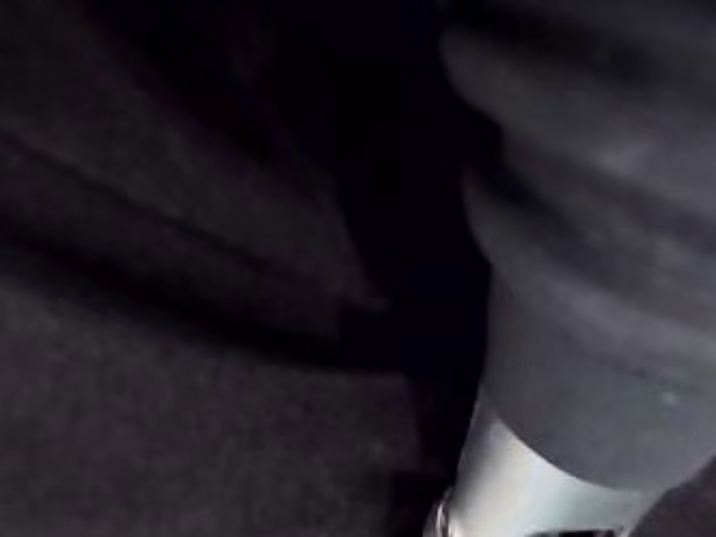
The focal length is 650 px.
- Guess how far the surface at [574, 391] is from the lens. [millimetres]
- 69 millimetres
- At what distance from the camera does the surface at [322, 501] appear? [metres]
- 0.088 metres
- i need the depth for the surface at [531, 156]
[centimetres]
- 6.1 centimetres
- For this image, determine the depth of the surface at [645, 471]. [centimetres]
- 7.4 centimetres
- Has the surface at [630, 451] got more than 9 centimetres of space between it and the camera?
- no
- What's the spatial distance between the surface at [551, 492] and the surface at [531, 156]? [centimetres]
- 4.2 centimetres
